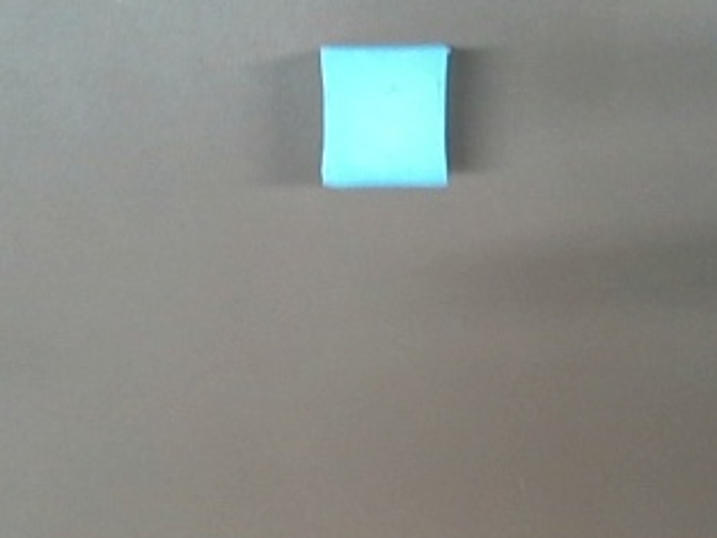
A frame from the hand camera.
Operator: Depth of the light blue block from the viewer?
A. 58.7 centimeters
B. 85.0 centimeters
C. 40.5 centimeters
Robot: C
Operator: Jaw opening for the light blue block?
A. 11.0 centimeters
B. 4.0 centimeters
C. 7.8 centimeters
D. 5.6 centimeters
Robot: D
